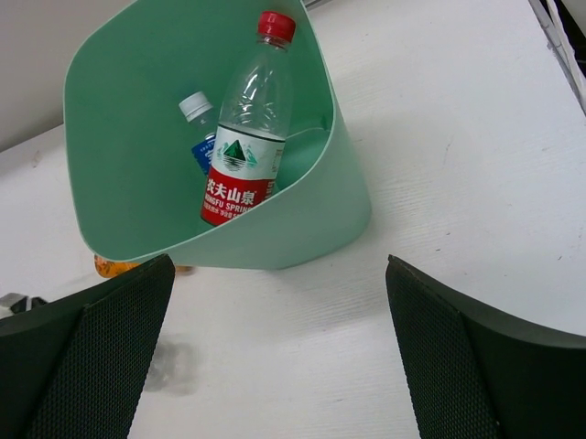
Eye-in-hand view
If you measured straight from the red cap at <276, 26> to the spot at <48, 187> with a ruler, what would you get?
56.9 cm.
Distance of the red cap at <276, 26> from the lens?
30.0 cm.
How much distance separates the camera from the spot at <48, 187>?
65.3 cm.
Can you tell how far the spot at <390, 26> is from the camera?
49.2 cm.
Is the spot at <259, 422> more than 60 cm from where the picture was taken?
Nope.
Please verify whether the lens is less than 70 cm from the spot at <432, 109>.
Yep.
